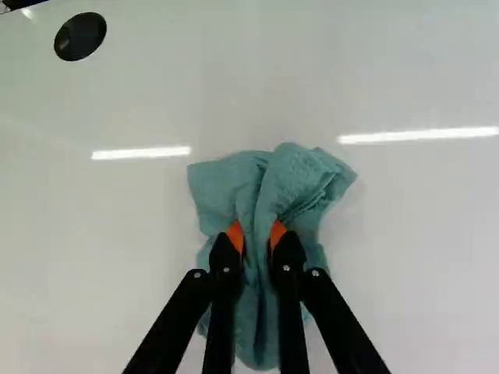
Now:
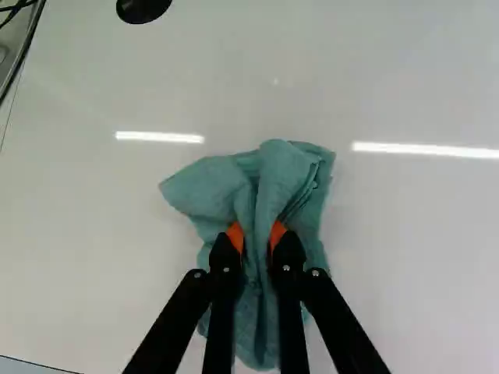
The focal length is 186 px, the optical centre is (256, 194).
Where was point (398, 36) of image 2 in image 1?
[317, 52]
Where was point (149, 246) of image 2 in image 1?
[91, 286]
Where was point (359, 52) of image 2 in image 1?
[280, 73]
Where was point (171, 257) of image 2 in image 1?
[113, 295]
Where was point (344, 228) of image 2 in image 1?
hidden
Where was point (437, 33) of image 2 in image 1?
[356, 43]
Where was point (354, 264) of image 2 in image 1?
hidden
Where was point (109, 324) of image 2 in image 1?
[63, 364]
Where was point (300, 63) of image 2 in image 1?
[225, 89]
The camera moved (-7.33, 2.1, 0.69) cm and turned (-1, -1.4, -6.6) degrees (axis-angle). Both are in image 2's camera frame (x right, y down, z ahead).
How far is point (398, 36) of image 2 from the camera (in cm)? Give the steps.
In image 1: (317, 52)
Lens distortion: too large to triangulate
Depth by eye ≈ 22.6 cm
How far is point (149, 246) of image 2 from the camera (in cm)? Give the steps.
In image 1: (91, 286)
Lens distortion: small
Corrected for the turn = (91, 286) rotated by (1, 1.4, 6.6) degrees = (91, 261)
Shift in x = 91 − 149 = -58 px
Pixels from centre = 91 − 256 = -165 px
Depth = (focal length × move right − pixels from centre × move ahead) / shift = (186 × (-7.33) − (-165) × 0.69) / (-58) = (-1363.38 − (-113.85)) / (-58) = -1249.53 / (-58) = 21.5 cm
